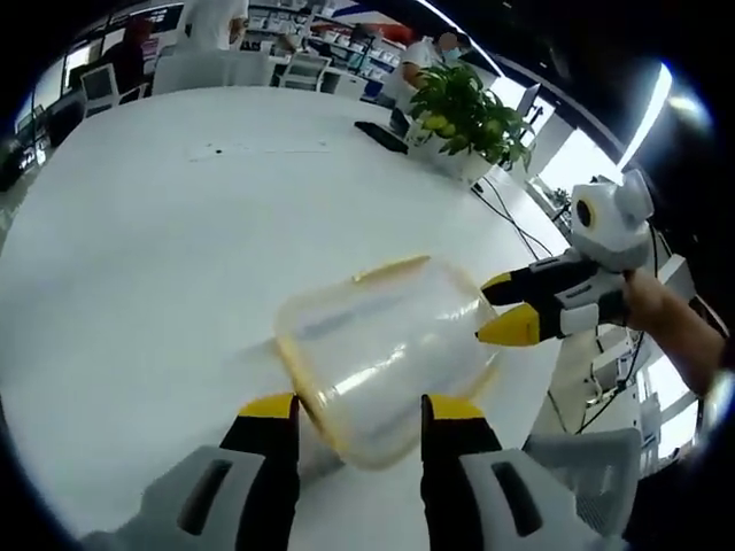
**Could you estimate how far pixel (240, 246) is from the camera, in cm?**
about 22.3 cm

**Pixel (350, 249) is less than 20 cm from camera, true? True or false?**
false

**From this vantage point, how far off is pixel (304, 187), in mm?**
about 320 mm

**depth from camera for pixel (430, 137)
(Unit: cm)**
about 57.5 cm

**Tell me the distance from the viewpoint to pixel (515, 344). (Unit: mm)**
about 148 mm

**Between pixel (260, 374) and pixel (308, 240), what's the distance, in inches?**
about 6.1 in

